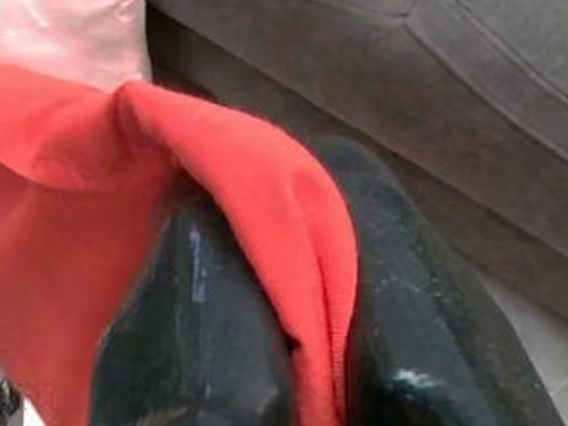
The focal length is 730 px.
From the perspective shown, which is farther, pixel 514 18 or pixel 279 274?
pixel 514 18

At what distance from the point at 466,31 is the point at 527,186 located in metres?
0.128

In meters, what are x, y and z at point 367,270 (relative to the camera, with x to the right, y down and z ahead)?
(0.007, 0.005, 0.063)

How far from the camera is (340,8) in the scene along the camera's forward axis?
0.548m

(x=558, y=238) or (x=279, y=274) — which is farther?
(x=558, y=238)

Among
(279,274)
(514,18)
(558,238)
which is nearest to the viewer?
(279,274)

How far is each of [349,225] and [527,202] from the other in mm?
545

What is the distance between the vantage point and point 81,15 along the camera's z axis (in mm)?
628

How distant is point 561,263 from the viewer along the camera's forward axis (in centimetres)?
63.8

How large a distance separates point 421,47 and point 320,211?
0.491m

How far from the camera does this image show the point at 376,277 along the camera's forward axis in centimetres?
6.2

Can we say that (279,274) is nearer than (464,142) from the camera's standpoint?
Yes

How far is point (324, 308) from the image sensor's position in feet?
0.200

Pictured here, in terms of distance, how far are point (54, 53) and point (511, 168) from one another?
0.409 meters

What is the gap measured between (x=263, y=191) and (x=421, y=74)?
0.499 meters

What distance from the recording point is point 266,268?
0.060m

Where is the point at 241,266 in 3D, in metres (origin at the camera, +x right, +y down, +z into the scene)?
(-0.004, 0.004, 0.061)

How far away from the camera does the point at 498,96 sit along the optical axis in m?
0.520

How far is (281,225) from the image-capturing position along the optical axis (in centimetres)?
6.2

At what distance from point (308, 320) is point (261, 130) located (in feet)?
0.063

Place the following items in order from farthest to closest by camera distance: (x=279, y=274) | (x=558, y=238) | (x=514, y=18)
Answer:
(x=558, y=238) > (x=514, y=18) > (x=279, y=274)

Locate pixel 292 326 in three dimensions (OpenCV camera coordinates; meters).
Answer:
(0.001, 0.009, 0.059)

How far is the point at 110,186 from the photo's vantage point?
9.1 cm
